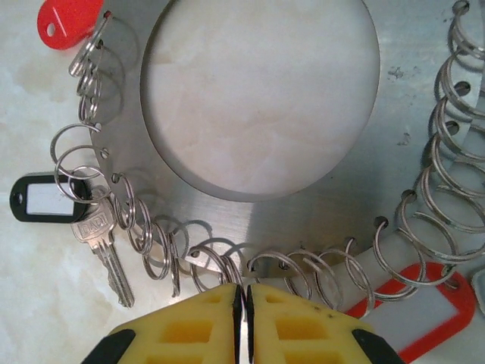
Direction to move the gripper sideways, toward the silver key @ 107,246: left.
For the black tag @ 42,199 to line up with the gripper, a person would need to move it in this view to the right.
